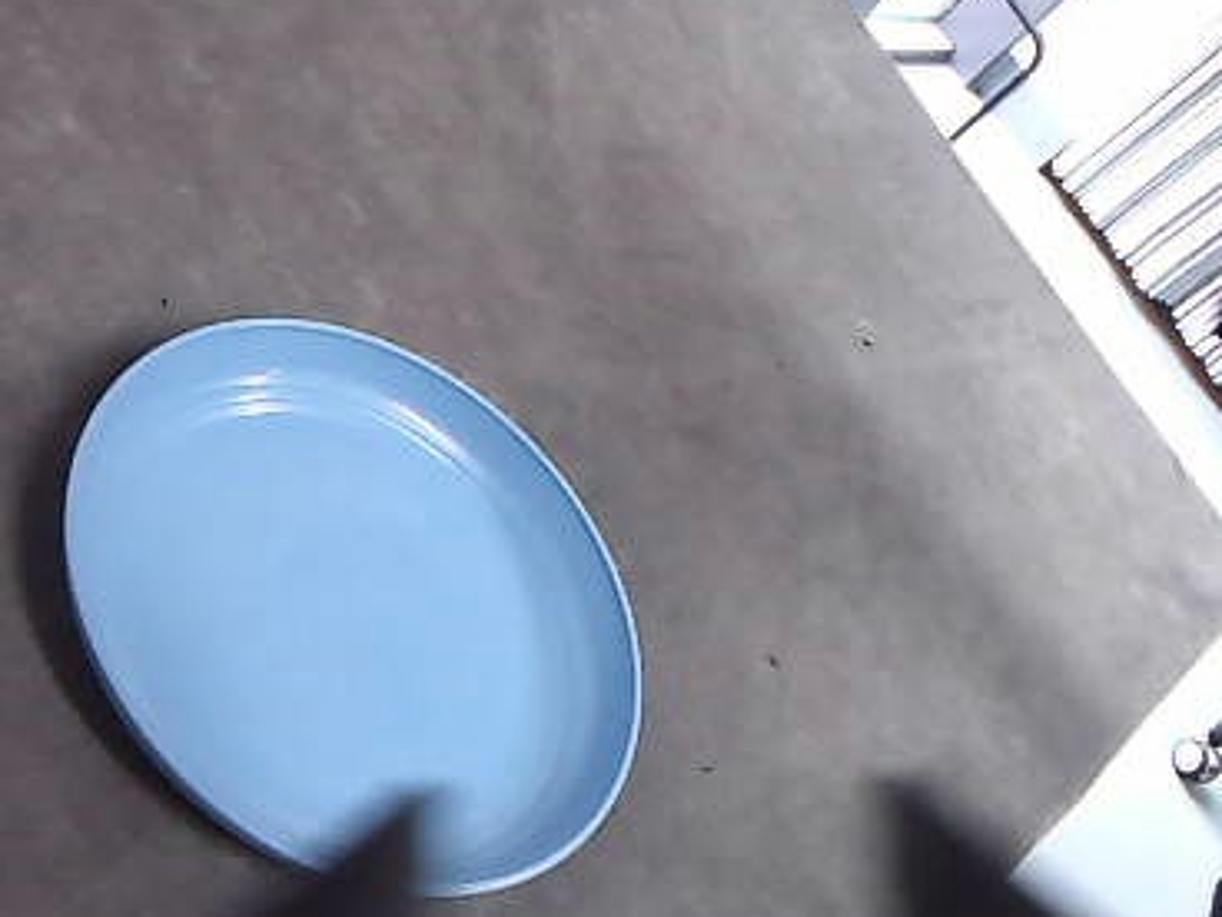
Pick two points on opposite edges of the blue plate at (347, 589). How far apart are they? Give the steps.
Physical size ≈ 19.5 cm
Edge pixels: (120, 377), (580, 838)
Size in pixels = √((580 − 120)² + (838 − 377)²) = 651 px
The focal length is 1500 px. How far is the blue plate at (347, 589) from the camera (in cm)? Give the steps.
Distance = focal length × physical size ÷ size in pixels = 1500 × 19.5 ÷ 651 = 44.9 cm
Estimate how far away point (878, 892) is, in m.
0.583
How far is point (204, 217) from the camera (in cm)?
54.2
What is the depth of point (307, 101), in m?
0.619
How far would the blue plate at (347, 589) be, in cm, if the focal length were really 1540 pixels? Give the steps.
Distance = focal length × physical size ÷ size in pixels = 1540 × 19.5 ÷ 651 = 46.1 cm
